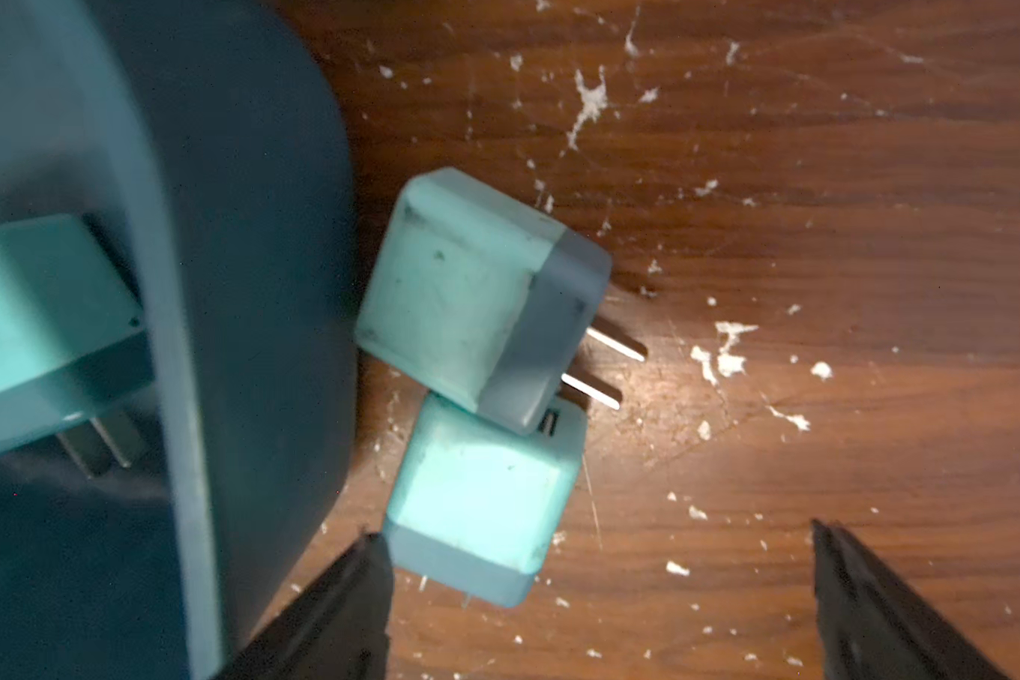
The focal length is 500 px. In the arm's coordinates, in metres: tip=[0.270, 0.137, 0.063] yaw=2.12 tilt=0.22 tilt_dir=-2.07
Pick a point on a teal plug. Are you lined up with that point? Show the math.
Teal plug: at (485, 484)
Going straight down, the gripper lands at: (611, 419)
Offset right in the picture: about -0.028 m
Offset up in the picture: about -0.002 m
Picture right, in the arm's axes = (cos(yaw), sin(yaw)) = (cos(2.12), sin(2.12)) = (-0.522, 0.853)
Picture up, in the arm's axes = (-sin(yaw), cos(yaw)) = (-0.853, -0.522)
Move = offset right * picture right + offset up * picture up = -0.028 * (-0.522, 0.853) + (-0.002) * (-0.853, -0.522) = (0.016, -0.023) m
Target = tip + move = (0.270, 0.137) + (0.016, -0.023) = (0.286, 0.114) m
Distance to move = sqrt(0.016^2 + (-0.023)^2) = 0.028 m
Lined up (within 0.02 m)? 0.028 >= 0.02, so no
